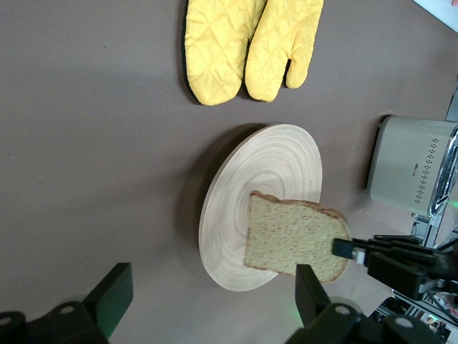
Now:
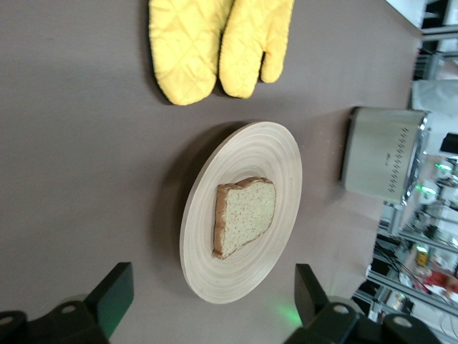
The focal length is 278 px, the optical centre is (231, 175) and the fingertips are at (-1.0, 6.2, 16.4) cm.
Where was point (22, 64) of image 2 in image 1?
[80, 66]
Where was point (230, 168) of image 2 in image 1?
[251, 166]
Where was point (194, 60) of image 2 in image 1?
[222, 66]
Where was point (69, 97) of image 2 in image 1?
[114, 95]
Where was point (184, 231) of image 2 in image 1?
[204, 217]
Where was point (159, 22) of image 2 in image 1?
[193, 32]
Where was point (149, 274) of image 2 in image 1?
[171, 256]
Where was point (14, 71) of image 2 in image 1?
[74, 72]
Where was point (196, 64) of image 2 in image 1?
[224, 69]
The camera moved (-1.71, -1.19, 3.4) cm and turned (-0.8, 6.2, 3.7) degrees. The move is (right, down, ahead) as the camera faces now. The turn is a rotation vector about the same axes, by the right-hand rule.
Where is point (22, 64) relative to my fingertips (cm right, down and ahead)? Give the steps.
In image 1: (80, 66)
Lens distortion: small
With the camera's turn undone = (80, 66) rotated by (0.8, -6.2, -3.7) degrees = (30, 65)
Parallax in x = 30 - 22 = 8 px, too small to triangulate
Depth ≈ 22.3 cm
Right of the camera ≈ -16.9 cm
Down from the camera ≈ -9.0 cm
Offset = (right, down, depth) - fingertips = (-16.9, -9.0, 22.3) - (-1.0, 6.2, 16.4) = (-15.9, -15.2, 5.9) cm
Between the fingers? no
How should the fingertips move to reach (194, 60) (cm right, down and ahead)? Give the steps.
In image 1: (222, 66)
Lens distortion: small
With the camera's turn undone = (222, 66) rotated by (0.8, -6.2, -3.7) degrees = (184, 62)
Parallax in x = 184 - 194 = -10 px
Pixels from centre = 184 - 231 = -47 px
Depth = (focal length · move right - pixels from centre · move ahead) / parallax = (278 · (-1.71) - (-47) · 3.4) / (-10) = (-475.38 - (-159.8)) / (-10) = -315.58 / (-10) = 31.6 cm
Right of the camera = (x - centre x) · depth / focal length = (194 - 231) · 31.6 / 278 = -4.2 cm
Down from the camera = (y - centre y) · depth / focal length = (60 - 175) · 31.6 / 278 = -13.1 cm
Offset = (right, down, depth) - fingertips = (-4.2, -13.1, 31.6) - (-1.0, 6.2, 16.4) = (-3.2, -19.3, 15.2) cm
Between the fingers? no
